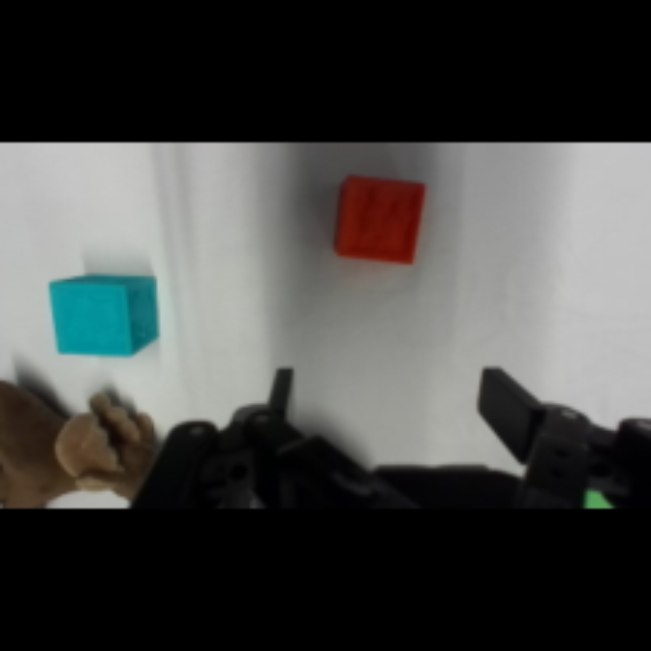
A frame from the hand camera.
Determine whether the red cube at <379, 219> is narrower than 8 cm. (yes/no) Yes
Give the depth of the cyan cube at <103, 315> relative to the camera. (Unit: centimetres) 26.4 cm
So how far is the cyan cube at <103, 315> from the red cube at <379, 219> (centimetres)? 21.6 cm
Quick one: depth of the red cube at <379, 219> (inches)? 9.8 in
